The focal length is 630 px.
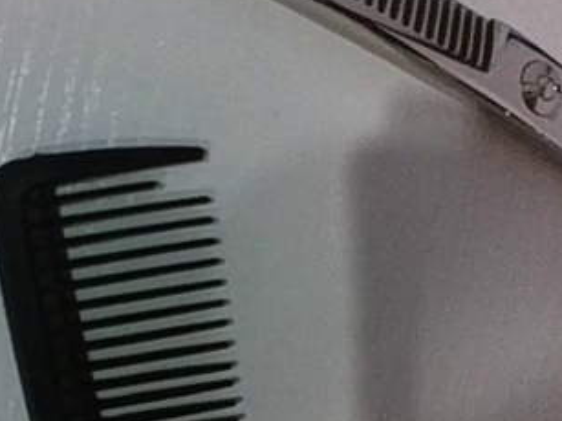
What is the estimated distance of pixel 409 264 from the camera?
8.8cm

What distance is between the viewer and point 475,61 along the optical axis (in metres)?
0.085

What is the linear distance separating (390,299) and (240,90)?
0.116 feet

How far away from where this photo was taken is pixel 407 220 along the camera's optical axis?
0.087m

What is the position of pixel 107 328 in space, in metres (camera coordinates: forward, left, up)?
(0.078, 0.022, -0.015)

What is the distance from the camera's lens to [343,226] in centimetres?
8.5

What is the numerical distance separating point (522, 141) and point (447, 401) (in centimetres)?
4.1

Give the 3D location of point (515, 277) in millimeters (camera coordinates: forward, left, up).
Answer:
(93, -37, -9)

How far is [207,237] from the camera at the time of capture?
80 millimetres

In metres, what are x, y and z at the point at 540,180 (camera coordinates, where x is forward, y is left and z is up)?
(0.092, -0.040, 0.006)

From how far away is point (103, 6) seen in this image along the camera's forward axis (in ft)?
0.246

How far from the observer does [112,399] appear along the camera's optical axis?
78mm

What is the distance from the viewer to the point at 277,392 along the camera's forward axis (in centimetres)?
8.5

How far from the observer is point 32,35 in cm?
7.3

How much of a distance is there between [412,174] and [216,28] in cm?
3.3

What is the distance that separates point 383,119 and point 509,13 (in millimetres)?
28

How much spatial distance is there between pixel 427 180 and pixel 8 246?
0.057 m

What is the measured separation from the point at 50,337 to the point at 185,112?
0.111ft
